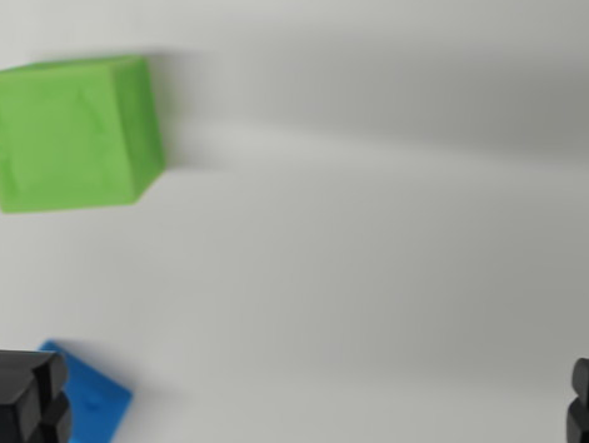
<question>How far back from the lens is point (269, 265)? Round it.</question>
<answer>Approx. 32cm.</answer>
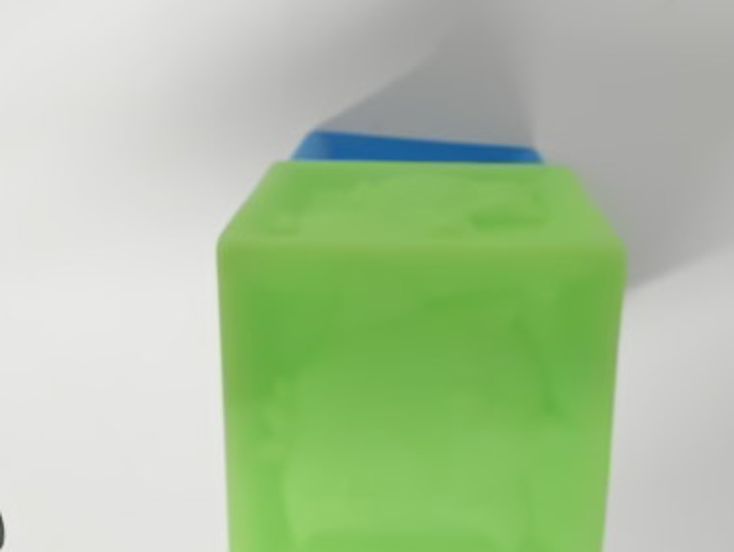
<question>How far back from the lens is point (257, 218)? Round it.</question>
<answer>Approx. 14cm.</answer>
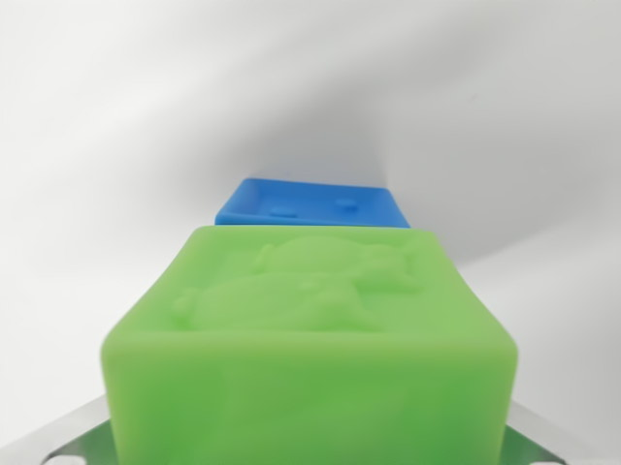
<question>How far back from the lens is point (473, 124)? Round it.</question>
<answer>Approx. 17cm.</answer>
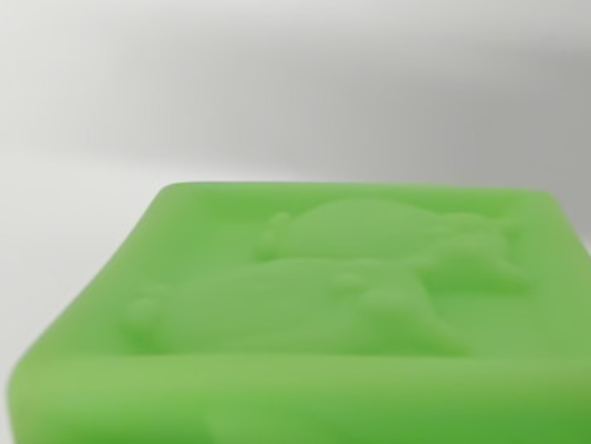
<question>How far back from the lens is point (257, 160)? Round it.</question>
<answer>Approx. 24cm.</answer>
